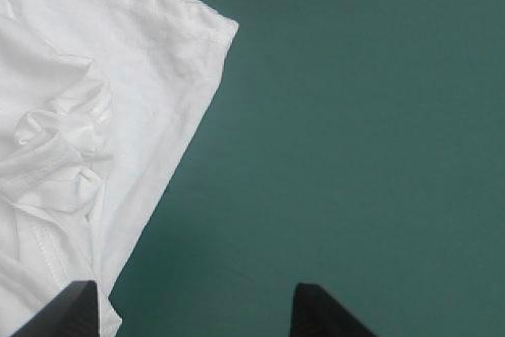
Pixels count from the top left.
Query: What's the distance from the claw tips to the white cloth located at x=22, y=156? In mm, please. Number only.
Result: 159
